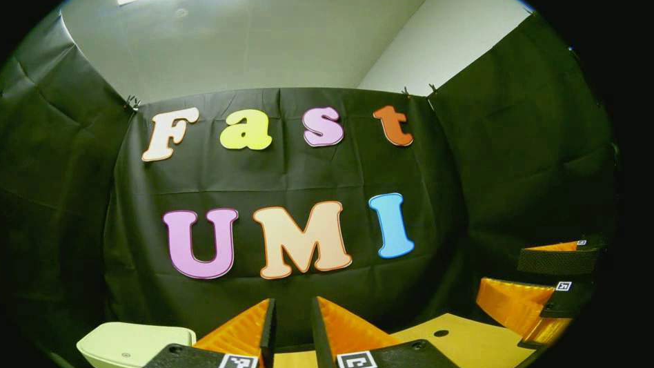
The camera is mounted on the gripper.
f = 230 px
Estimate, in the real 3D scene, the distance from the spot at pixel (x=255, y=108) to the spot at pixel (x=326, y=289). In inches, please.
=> 35.9 inches
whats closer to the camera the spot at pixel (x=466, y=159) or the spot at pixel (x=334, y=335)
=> the spot at pixel (x=334, y=335)
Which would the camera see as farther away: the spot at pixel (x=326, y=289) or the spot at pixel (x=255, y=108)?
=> the spot at pixel (x=255, y=108)
